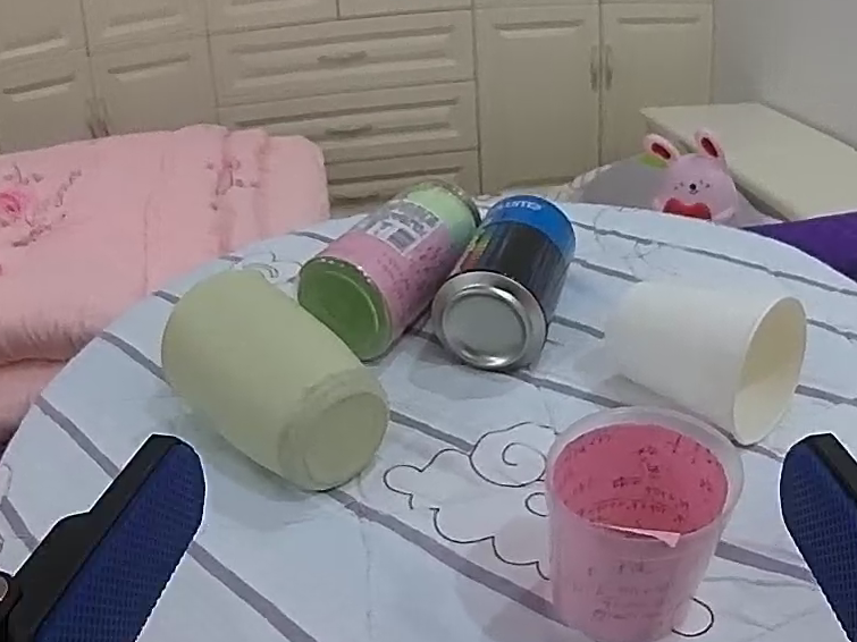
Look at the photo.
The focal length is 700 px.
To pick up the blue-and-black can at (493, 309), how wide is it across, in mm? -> approximately 57 mm
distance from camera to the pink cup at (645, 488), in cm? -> approximately 24.6 cm
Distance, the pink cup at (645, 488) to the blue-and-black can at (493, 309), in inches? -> approximately 5.8 in
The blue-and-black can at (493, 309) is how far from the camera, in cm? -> approximately 37.0 cm
